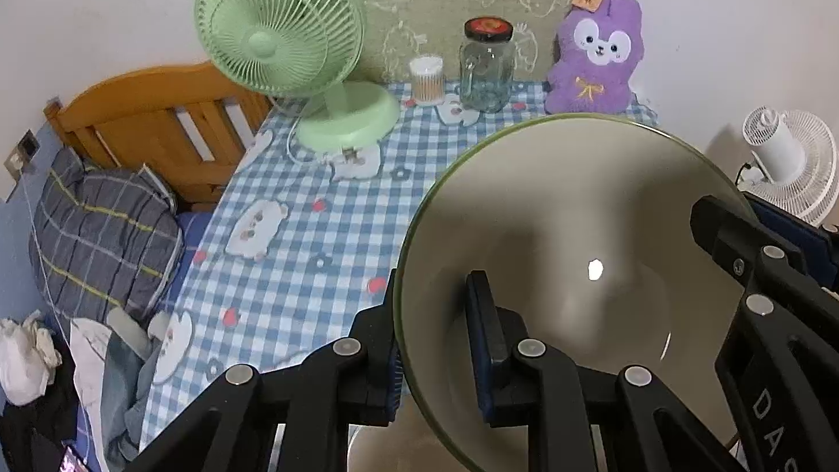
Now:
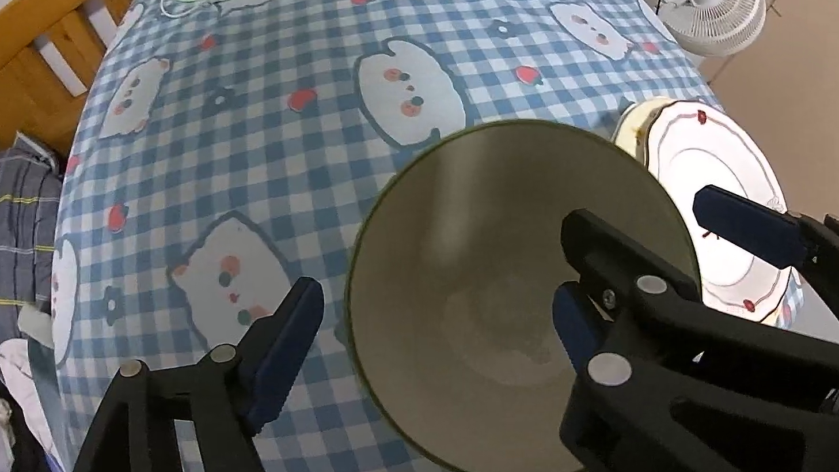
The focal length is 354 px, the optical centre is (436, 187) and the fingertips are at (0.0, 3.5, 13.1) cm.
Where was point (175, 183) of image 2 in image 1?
[278, 314]
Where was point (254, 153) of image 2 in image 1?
[336, 315]
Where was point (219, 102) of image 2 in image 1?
[319, 265]
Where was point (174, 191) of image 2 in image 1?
[276, 319]
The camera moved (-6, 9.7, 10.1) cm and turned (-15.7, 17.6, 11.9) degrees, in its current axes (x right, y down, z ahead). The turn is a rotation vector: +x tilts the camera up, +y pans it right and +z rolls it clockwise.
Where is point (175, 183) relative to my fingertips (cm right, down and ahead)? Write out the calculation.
Same point in image 1: (278, 314)
Lens distortion: too large to triangulate
Depth ≈ 21.0 cm
Right of the camera ≈ -19.2 cm
Down from the camera ≈ -0.3 cm
Offset = (right, down, depth) - fingertips = (-19.2, -0.3, 21.0) - (0.0, 3.5, 13.1) = (-19.2, -3.8, 7.9) cm
Is that point where the fingertips would close? no
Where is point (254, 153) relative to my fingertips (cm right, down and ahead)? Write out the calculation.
Same point in image 1: (336, 315)
Lens distortion: too large to triangulate
Depth ≈ 22.8 cm
Right of the camera ≈ -12.9 cm
Down from the camera ≈ -2.5 cm
Offset = (right, down, depth) - fingertips = (-12.9, -2.5, 22.8) - (0.0, 3.5, 13.1) = (-12.9, -6.0, 9.7) cm
Is that point where the fingertips would close? no
